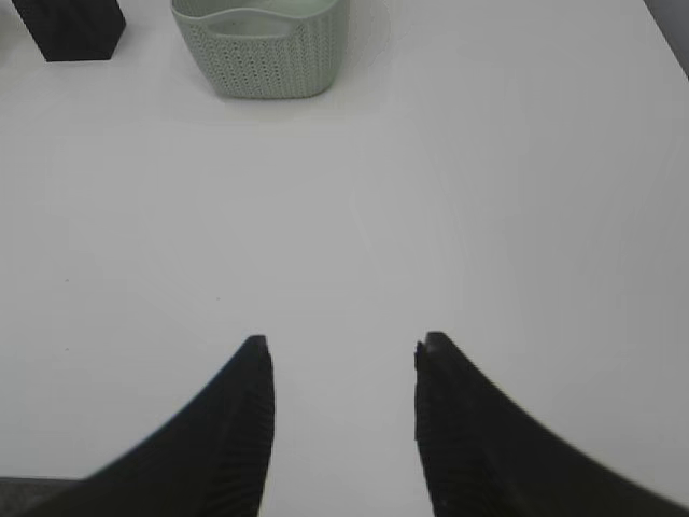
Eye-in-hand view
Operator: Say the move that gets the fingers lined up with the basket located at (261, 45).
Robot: left 6.1 cm / up 3.6 cm
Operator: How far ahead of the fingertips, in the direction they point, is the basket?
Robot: 38.0 cm
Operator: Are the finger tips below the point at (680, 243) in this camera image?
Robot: yes
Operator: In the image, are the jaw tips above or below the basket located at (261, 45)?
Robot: below
